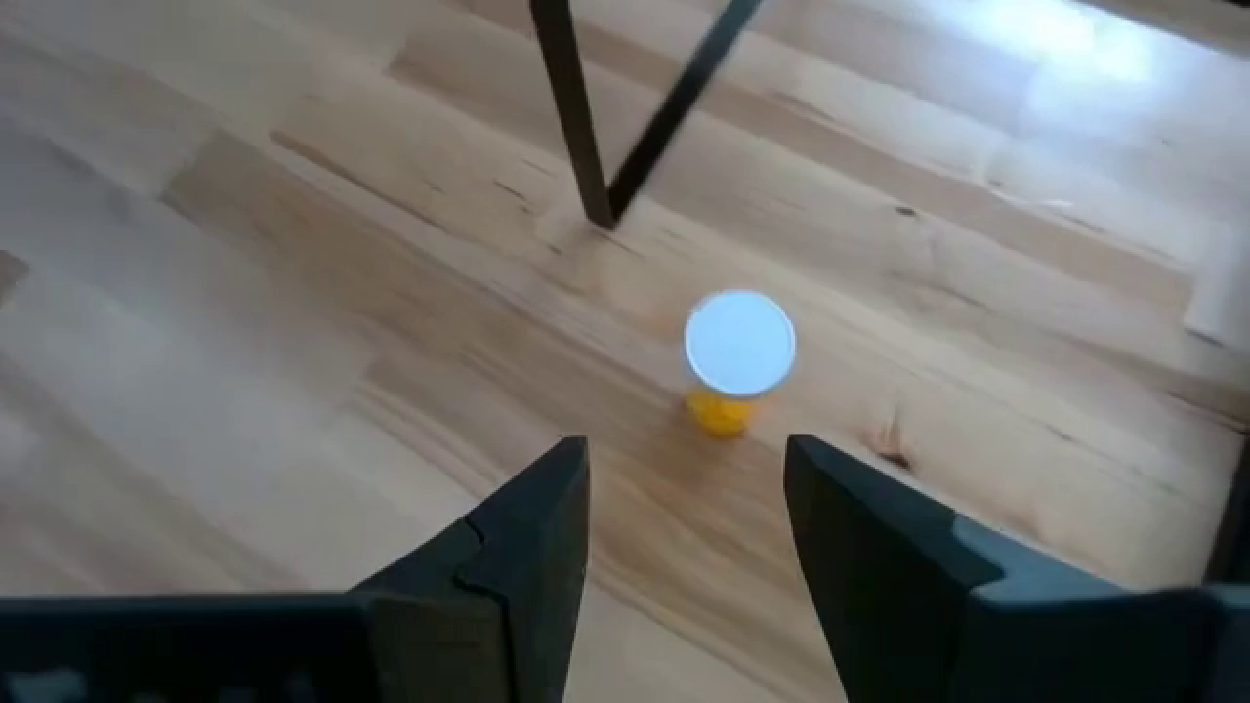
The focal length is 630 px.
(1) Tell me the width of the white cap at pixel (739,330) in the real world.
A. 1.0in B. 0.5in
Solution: A
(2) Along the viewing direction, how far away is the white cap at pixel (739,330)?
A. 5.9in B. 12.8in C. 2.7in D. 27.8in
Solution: A
